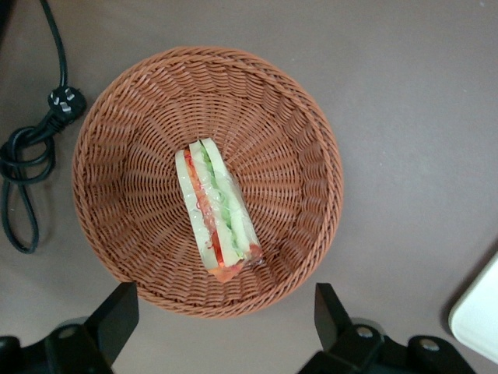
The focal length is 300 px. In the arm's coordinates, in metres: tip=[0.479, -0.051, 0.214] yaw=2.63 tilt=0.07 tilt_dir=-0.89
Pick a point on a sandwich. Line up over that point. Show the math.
Sandwich: at (217, 214)
Going straight down, the gripper lands at: (244, 234)
Gap right in the image ≈ -0.026 m
Gap up in the image ≈ 0.015 m
Image right, in the arm's axes = (cos(yaw), sin(yaw)) = (cos(2.63), sin(2.63)) = (-0.872, 0.490)
Image up, in the arm's axes = (-sin(yaw), cos(yaw)) = (-0.490, -0.872)
Move = gap right × image right + gap up × image up = -0.026 × (-0.872, 0.490) + 0.015 × (-0.490, -0.872) = (0.015, -0.026) m
Target = tip + move = (0.479, -0.051) + (0.015, -0.026) = (0.494, -0.077) m
Distance to move = √(0.015² + (-0.026)²) = 0.030 m
Lined up already (within 0.02 m)? 0.030 ≥ 0.02, so no
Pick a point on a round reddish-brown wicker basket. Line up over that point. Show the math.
Round reddish-brown wicker basket: at (312, 132)
Going straight down, the gripper lands at: (244, 234)
Gap right in the image ≈ 0.065 m
Gap up in the image ≈ 0.090 m
Image right, in the arm's axes = (cos(yaw), sin(yaw)) = (cos(2.63), sin(2.63)) = (-0.872, 0.490)
Image up, in the arm's axes = (-sin(yaw), cos(yaw)) = (-0.490, -0.872)
Move = gap right × image right + gap up × image up = 0.065 × (-0.872, 0.490) + 0.090 × (-0.490, -0.872) = (-0.101, -0.047) m
Target = tip + move = (0.479, -0.051) + (-0.101, -0.047) = (0.378, -0.098) m
Distance to move = √((-0.101)² + (-0.047)²) = 0.111 m
Lined up already (within 0.02 m)? 0.111 ≥ 0.02, so no
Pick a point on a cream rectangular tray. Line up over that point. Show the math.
Cream rectangular tray: at (478, 315)
Going straight down, the gripper lands at: (244, 234)
Gap right in the image ≈ 0.281 m
Gap up in the image ≈ -0.136 m
Image right, in the arm's axes = (cos(yaw), sin(yaw)) = (cos(2.63), sin(2.63)) = (-0.872, 0.490)
Image up, in the arm's axes = (-sin(yaw), cos(yaw)) = (-0.490, -0.872)
Move = gap right × image right + gap up × image up = 0.281 × (-0.872, 0.490) + (-0.136) × (-0.490, -0.872) = (-0.178, 0.256) m
Target = tip + move = (0.479, -0.051) + (-0.178, 0.256) = (0.301, 0.205) m
Distance to move = √((-0.178)² + 0.256²) = 0.312 m
Lined up already (within 0.02 m)? 0.312 ≥ 0.02, so no
